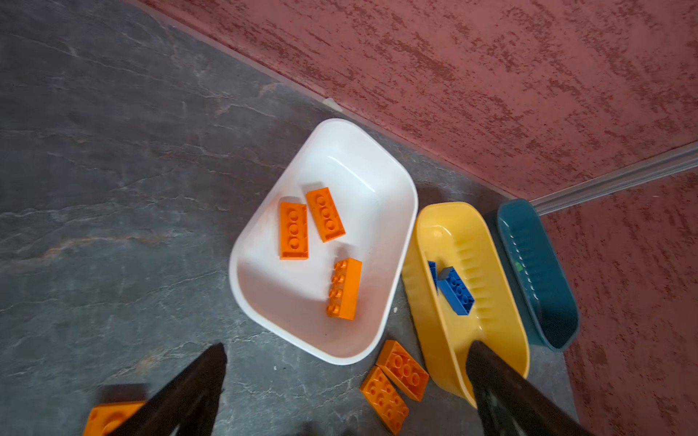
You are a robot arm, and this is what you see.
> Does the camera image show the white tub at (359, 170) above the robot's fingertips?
Yes.
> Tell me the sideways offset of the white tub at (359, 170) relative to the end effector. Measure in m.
Probably 0.023 meters right.
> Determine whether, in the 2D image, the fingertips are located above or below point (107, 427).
The fingertips appear above point (107, 427) in the 2D image.
